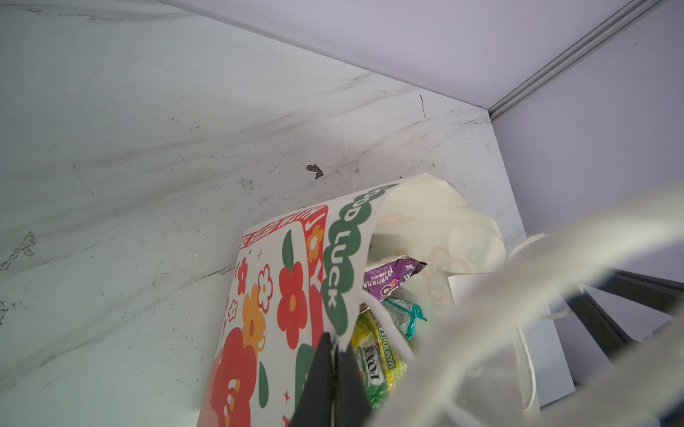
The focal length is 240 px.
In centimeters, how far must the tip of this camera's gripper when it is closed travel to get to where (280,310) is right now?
5.5

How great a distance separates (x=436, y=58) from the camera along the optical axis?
1.978 feet

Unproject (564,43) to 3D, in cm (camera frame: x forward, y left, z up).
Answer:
(59.5, -56.7, 38.4)

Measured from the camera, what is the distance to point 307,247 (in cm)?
12.9

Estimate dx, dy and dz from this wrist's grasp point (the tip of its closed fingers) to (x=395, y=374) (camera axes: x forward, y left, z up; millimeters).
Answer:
(87, -45, -66)

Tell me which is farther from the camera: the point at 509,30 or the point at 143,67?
the point at 509,30

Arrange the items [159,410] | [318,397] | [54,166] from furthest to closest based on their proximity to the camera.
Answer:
[54,166] > [159,410] > [318,397]

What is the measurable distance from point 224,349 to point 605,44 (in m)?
0.94

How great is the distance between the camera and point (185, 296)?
1.006 ft

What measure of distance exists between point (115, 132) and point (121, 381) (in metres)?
0.29

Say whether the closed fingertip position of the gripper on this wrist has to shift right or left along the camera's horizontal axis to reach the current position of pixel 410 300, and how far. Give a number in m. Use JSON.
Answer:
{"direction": "right", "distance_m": 0.080}

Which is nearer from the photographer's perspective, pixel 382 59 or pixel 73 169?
pixel 73 169

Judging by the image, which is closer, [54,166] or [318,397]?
[318,397]

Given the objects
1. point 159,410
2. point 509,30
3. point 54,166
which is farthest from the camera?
point 509,30

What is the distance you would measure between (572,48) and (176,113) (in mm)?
900

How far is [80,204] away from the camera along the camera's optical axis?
294 millimetres

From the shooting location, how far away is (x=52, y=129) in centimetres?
30.6

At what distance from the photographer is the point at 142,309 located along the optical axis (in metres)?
0.29

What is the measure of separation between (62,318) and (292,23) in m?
0.57

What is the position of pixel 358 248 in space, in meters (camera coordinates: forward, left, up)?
(0.094, -0.009, -0.014)

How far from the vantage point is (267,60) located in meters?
0.47

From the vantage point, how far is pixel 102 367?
0.849ft

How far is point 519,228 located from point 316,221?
70.4 cm

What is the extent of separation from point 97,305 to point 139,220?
3.89 inches

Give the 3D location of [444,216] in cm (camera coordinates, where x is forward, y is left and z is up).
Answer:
(19.0, -8.5, -0.5)

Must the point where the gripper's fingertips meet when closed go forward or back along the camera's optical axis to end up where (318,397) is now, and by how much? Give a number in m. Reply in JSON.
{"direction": "back", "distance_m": 0.030}

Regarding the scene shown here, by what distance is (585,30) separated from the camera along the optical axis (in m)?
0.56
